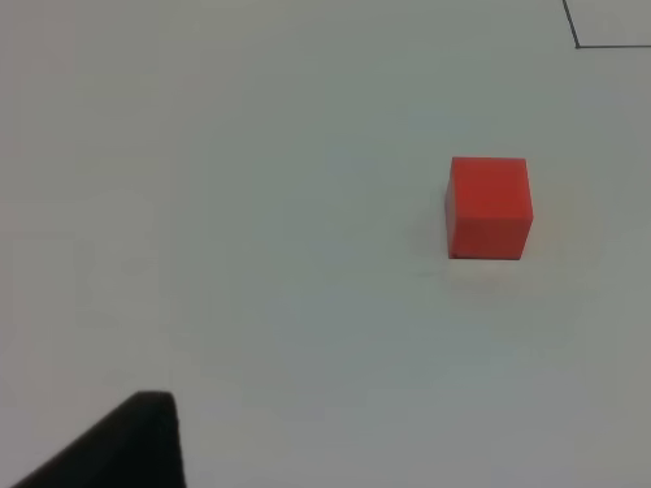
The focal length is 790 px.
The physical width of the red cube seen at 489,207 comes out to 43 millimetres.
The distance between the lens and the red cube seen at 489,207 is 373 millimetres.
